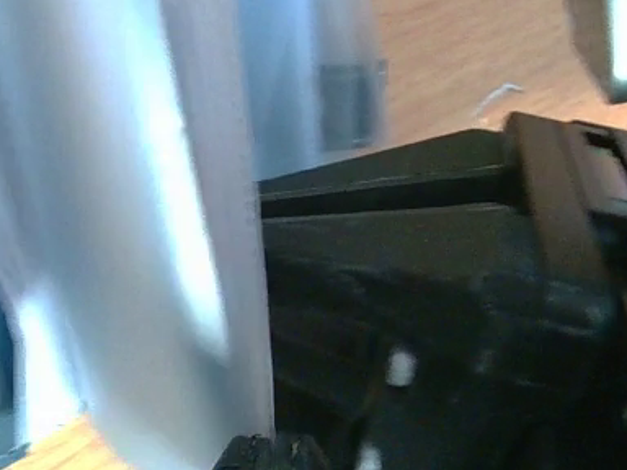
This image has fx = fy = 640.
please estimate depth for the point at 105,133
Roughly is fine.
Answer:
108 mm
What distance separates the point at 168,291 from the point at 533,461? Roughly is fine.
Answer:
64 mm
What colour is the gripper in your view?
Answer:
The gripper is mostly black.
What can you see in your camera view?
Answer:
A pale, shiny, translucent-looking object fills the left side, next to black gripper parts on the right, with a wood-coloured surface behind them.
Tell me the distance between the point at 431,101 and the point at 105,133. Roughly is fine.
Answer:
128 mm
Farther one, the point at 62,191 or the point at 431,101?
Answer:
the point at 431,101
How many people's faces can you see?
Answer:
None
